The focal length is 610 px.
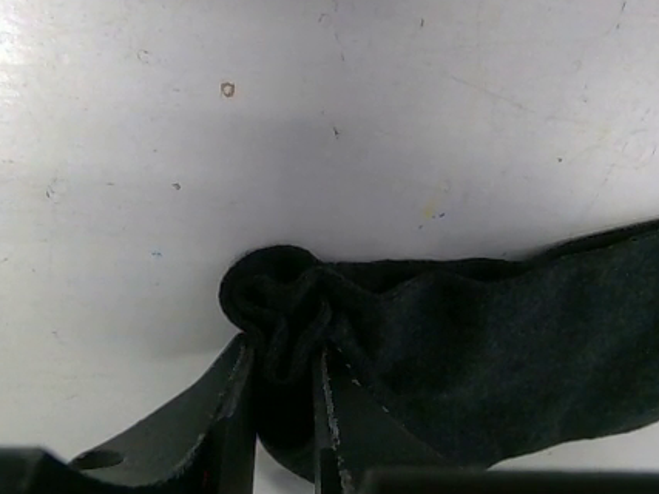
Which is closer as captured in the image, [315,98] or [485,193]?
[315,98]

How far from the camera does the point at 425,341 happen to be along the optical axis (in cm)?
16.8

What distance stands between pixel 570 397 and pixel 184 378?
0.422ft

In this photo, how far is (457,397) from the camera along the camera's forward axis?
0.604 ft

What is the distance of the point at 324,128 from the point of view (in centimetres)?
12.8

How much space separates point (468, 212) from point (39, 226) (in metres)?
0.099

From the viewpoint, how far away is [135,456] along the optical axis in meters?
0.073

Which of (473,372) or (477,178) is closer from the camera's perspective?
(477,178)

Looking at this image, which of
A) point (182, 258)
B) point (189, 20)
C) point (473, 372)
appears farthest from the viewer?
point (473, 372)

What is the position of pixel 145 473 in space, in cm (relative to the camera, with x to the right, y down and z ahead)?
(-2.1, 2.6, 6.6)

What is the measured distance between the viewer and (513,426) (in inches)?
7.91

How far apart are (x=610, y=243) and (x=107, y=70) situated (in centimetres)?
13.7

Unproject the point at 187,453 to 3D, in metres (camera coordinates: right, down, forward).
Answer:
(-0.018, 0.026, 0.075)

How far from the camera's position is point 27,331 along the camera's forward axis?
135mm

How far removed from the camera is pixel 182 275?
0.139 meters

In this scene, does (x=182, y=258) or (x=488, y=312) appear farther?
(x=488, y=312)

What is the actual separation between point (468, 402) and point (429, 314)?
1.68 inches

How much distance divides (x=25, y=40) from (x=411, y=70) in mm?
73

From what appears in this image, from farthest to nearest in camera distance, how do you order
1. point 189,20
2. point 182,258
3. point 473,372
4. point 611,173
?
point 473,372
point 611,173
point 182,258
point 189,20

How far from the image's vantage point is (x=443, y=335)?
0.556ft

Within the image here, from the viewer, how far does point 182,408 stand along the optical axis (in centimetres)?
9.4

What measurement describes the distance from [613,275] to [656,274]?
1.6 centimetres

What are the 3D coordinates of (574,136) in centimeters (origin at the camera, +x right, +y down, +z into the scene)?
(5.9, -2.6, 14.8)
